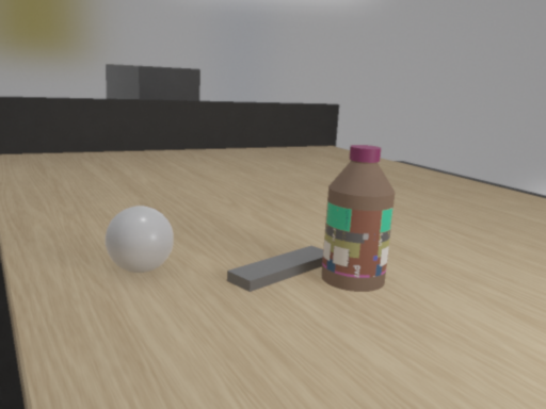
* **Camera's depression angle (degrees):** 14 deg
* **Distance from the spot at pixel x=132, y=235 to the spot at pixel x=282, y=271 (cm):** 14.9 cm
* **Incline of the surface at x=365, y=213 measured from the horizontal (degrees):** 89 deg
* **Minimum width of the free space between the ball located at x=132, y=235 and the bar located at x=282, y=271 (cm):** 6.1 cm
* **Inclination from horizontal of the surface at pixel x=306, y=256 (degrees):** 1 deg
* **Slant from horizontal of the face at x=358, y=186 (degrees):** 54 deg
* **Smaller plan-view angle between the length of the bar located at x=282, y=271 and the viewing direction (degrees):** 44 deg
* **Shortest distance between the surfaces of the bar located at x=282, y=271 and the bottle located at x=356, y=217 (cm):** 1.0 cm
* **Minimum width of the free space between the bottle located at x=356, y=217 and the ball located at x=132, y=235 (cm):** 15.2 cm
